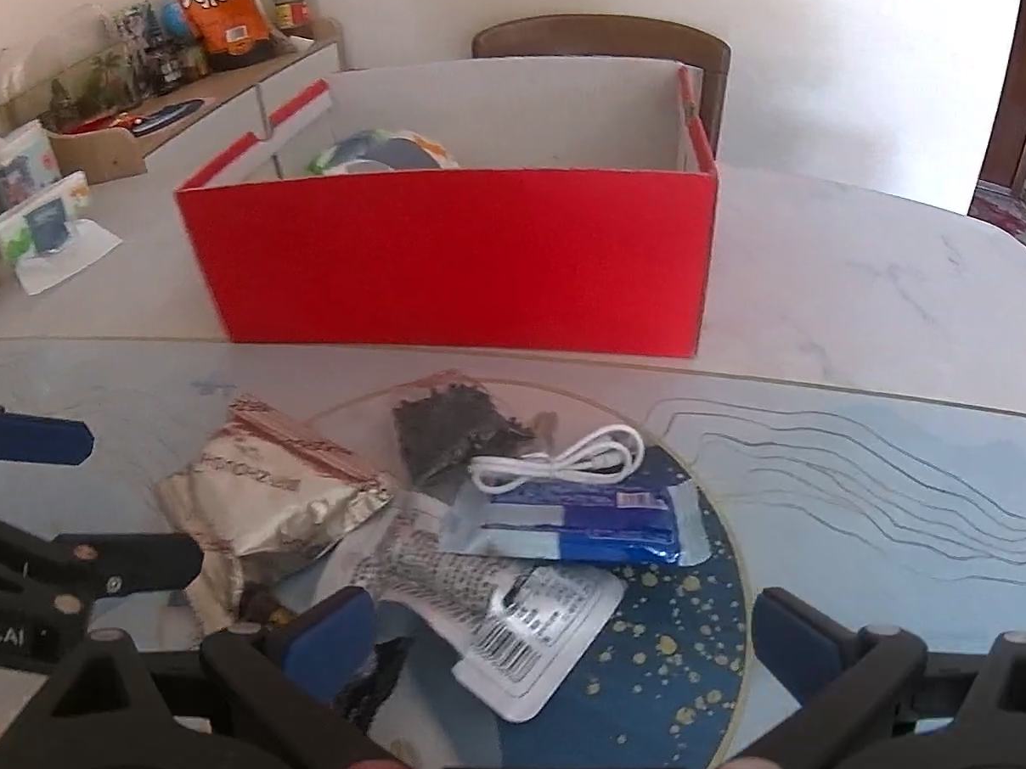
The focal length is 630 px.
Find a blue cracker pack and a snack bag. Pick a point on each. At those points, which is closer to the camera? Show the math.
Blue cracker pack: pixel (639, 519), depth ~ 23.7 cm
Snack bag: pixel (219, 2), depth ~ 76.0 cm
Comparison: 23.7 < 76.0
Closer to the camera: blue cracker pack
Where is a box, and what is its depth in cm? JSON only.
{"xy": [568, 232], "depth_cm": 27.8}
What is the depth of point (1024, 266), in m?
0.423
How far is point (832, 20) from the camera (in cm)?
85.6
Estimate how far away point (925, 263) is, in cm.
41.0
